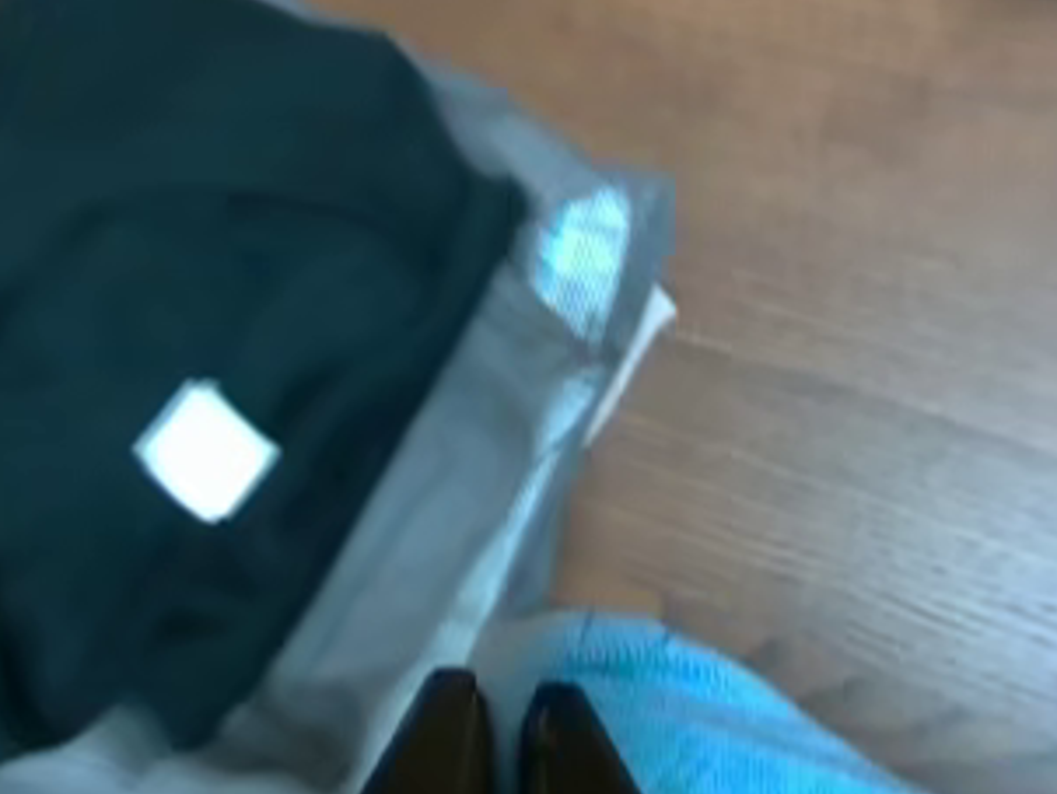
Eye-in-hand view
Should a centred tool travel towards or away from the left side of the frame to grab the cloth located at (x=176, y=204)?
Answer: towards
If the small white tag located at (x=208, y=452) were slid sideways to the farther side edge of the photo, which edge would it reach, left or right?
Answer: right
